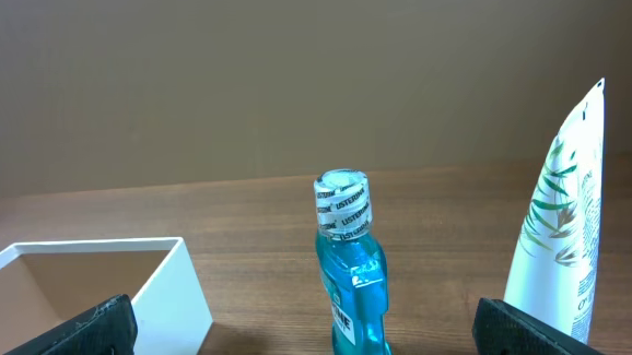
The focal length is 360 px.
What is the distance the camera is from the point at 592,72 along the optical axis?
0.509m

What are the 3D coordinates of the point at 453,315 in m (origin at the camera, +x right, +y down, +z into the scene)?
(0.124, 0.125, 0.318)

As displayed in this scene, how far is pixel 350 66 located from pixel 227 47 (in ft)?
0.636

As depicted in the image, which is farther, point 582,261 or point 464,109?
point 464,109

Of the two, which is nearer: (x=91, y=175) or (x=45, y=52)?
(x=45, y=52)

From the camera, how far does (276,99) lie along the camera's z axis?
58.7cm

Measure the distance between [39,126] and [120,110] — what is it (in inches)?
7.18

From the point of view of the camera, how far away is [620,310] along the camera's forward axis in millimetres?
298

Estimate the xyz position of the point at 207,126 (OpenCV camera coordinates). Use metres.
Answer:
(-0.191, -0.090, 0.624)

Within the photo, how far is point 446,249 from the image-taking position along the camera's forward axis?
0.403m

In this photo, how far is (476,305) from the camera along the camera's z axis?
32.5cm

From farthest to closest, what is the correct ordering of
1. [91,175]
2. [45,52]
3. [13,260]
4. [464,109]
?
[91,175] > [45,52] > [464,109] > [13,260]

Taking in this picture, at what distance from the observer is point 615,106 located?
525 millimetres

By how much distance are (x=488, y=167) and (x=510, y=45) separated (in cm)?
18.6

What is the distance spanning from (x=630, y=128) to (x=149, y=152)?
80.0 cm

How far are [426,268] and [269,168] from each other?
355 millimetres

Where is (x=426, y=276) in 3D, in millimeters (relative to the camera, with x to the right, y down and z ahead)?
(116, 104, 368)

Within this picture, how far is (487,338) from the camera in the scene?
8.9 cm

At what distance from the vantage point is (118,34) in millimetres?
570

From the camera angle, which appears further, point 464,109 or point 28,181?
point 28,181

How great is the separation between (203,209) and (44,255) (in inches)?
10.22

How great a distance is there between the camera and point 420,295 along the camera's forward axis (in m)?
0.345

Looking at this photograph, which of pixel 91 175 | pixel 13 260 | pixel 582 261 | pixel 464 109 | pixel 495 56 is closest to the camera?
pixel 582 261
